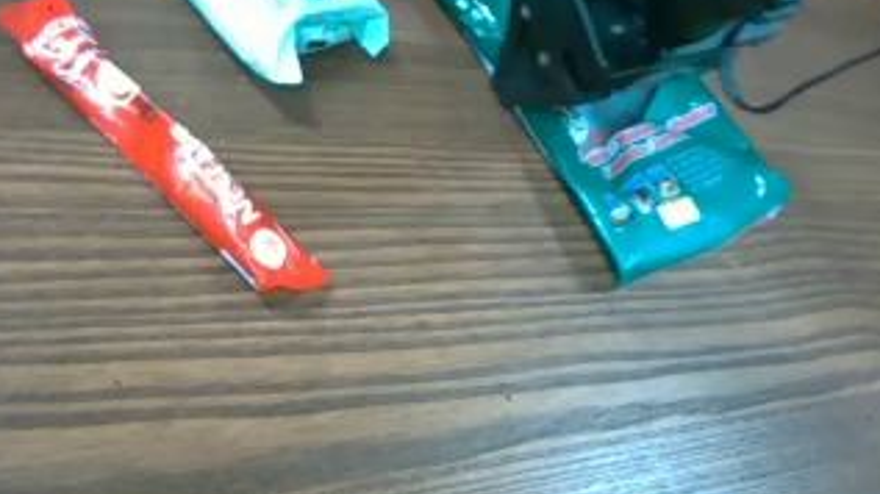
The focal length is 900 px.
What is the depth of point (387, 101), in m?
0.404
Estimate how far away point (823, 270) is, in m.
0.476
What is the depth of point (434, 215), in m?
0.388
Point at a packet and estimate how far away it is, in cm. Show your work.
Position in the image: (173, 159)
Edge pixels: (22, 2), (296, 289)
Size in pixels = √((296 − 22)² + (289 − 2)²) = 397 px
Real size ≈ 14.9 cm
Depth = focal length × real size ÷ size in pixels = 900 × 14.9 ÷ 397 = 33.8 cm
